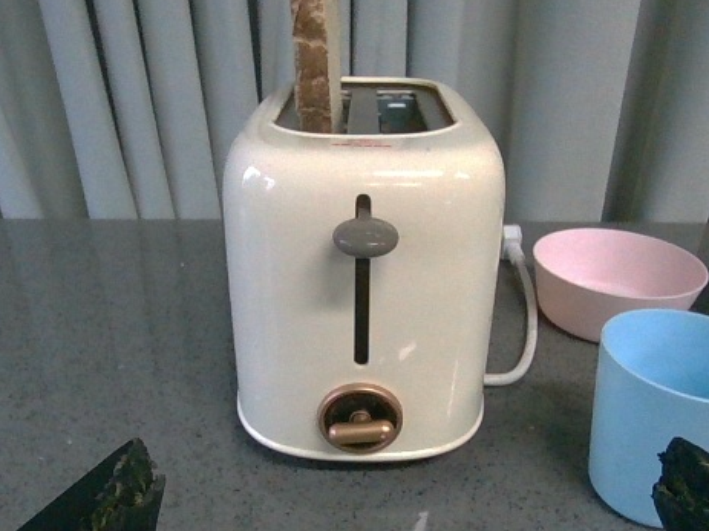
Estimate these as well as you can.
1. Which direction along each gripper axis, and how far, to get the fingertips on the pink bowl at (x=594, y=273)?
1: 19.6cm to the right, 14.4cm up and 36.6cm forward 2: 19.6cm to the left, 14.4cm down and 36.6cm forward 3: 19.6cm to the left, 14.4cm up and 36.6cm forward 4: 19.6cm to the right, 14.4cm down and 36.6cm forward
4
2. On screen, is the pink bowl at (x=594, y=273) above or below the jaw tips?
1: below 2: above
2
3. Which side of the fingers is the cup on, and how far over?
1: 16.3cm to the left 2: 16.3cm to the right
2
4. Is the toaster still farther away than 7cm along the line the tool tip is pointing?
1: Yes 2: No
1
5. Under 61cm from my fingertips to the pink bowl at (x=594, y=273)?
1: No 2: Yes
2
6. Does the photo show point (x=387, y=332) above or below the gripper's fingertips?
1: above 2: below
1
